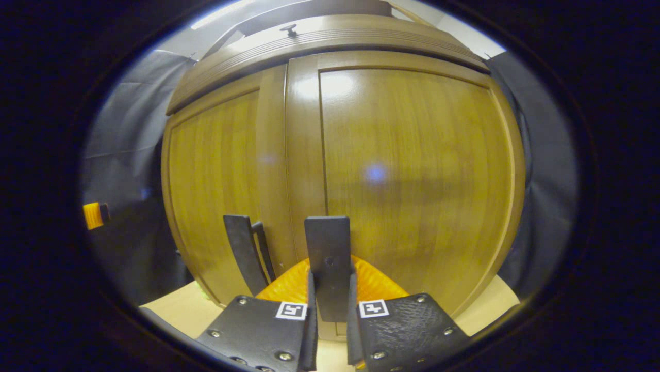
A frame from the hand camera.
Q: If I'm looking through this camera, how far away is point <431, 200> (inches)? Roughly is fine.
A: roughly 6 inches
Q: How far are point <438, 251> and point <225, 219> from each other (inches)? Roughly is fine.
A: roughly 9 inches
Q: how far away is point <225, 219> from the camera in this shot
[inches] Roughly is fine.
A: roughly 5 inches
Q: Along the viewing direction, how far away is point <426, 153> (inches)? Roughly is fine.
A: roughly 5 inches
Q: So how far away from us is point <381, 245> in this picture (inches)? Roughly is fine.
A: roughly 6 inches
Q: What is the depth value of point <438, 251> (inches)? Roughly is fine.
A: roughly 6 inches
